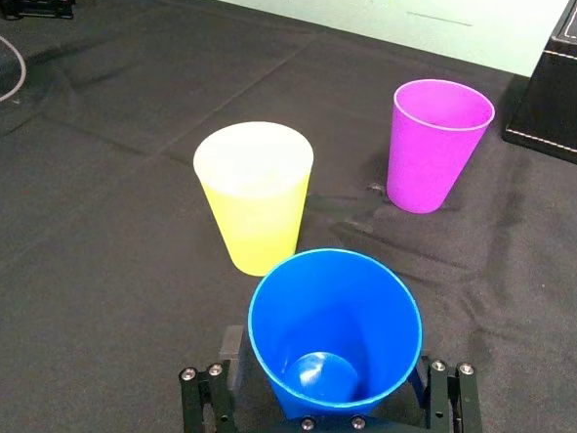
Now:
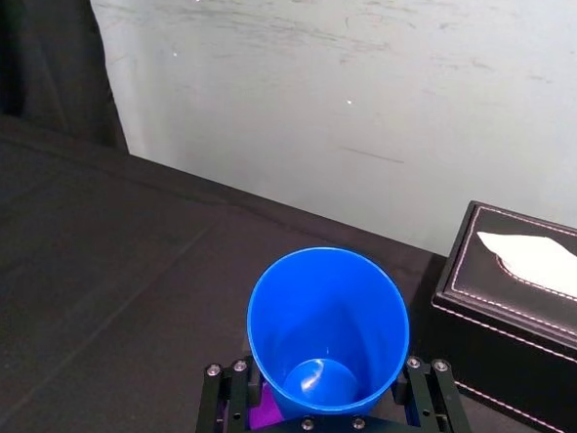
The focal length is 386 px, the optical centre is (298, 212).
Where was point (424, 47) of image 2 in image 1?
out of view
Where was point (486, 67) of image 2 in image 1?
out of view
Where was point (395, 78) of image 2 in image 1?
out of view
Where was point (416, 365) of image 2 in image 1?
on the gripper
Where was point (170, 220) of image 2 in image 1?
[264, 42]
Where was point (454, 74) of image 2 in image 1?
out of view
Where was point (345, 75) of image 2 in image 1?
out of view
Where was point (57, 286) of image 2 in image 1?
[175, 79]
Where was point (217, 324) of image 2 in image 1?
[325, 106]
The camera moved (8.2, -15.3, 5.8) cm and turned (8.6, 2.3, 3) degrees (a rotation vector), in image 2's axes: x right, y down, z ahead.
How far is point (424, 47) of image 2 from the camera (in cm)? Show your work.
Same point in image 1: out of view, so can't triangulate
Depth by eye: about 55.7 cm
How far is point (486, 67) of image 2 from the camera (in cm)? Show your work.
Same point in image 1: out of view, so can't triangulate
Depth by eye: about 53.1 cm
